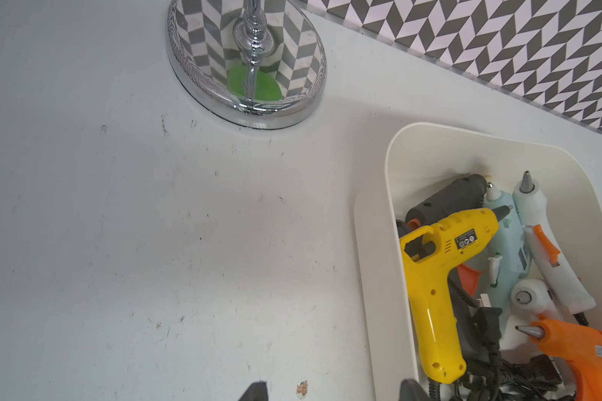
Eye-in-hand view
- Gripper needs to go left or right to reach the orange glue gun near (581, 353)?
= right
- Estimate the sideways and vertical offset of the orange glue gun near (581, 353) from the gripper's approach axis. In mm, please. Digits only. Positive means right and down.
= [223, 89]
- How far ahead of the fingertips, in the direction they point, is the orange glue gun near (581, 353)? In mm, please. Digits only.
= 81
